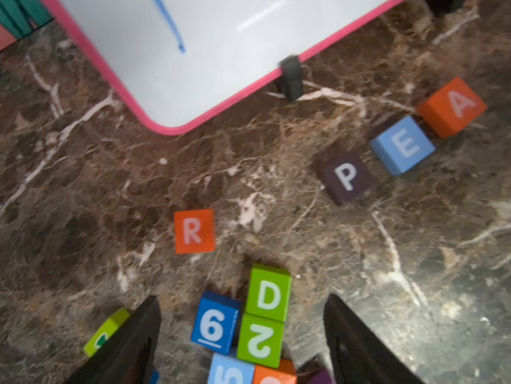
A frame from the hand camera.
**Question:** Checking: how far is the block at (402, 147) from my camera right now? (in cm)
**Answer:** 16.3

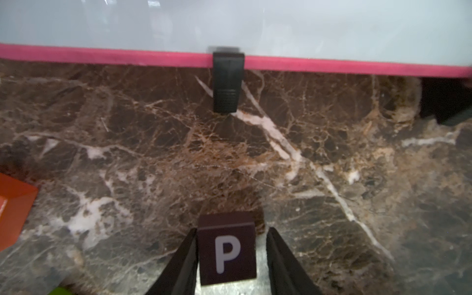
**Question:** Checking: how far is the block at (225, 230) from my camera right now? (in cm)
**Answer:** 8.5

